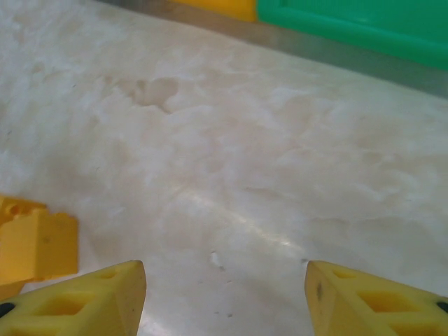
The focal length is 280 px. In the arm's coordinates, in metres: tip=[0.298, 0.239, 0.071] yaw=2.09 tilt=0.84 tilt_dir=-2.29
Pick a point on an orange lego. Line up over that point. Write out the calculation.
Orange lego: pixel (35, 245)
Where the gripper would land: (264, 271)
Offset right in the picture ≈ -0.131 m
Offset up in the picture ≈ 0.014 m
Picture right, in the arm's axes = (cos(yaw), sin(yaw)) = (cos(2.09), sin(2.09)) = (-0.496, 0.868)
Picture up, in the arm's axes = (-sin(yaw), cos(yaw)) = (-0.868, -0.496)
Move = offset right × picture right + offset up × picture up = -0.131 × (-0.496, 0.868) + 0.014 × (-0.868, -0.496) = (0.053, -0.121) m
Target = tip + move = (0.298, 0.239) + (0.053, -0.121) = (0.351, 0.118) m
Length of the move = √(0.053² + (-0.121)²) = 0.132 m
Lined up before the move (within 0.02 m)? 0.132 ≥ 0.02, so no
